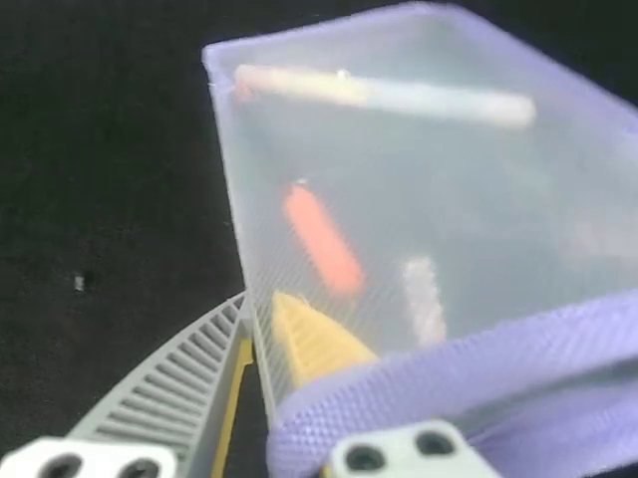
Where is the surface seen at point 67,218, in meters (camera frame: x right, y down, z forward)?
(-0.169, -0.014, 0.304)

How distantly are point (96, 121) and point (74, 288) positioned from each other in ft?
0.37

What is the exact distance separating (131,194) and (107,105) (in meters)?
0.06

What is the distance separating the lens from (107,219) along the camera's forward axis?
0.999 feet

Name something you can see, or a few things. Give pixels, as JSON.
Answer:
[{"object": "long pale stick", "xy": [384, 95]}]

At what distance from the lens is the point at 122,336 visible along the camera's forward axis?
307 mm

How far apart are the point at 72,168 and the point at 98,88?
5.6 cm

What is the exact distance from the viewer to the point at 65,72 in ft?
0.97

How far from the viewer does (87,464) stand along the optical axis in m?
0.05

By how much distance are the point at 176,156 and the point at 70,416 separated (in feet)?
0.62

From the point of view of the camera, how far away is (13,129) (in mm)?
299

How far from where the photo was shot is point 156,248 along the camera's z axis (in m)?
0.30

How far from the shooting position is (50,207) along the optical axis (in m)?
0.30

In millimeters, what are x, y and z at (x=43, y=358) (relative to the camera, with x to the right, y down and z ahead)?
(-188, 82, 309)

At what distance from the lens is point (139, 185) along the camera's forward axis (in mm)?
303
